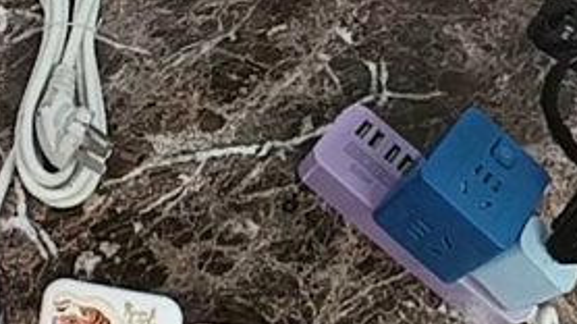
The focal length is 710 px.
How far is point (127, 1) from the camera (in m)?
0.424
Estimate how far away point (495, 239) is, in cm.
33.6
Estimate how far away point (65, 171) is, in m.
0.348
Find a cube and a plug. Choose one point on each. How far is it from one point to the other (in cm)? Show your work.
Cube: at (455, 196), depth ≈ 34.1 cm
Plug: at (526, 273), depth ≈ 36.6 cm
Gap in the image plane ≈ 6.2 cm
Depth gap = 36.6 − 34.1 = 2.5 cm
Straight-line distance = √(gap in the image plane² + depth gap²) = √(6.2² + 2.5²) = 6.7 cm
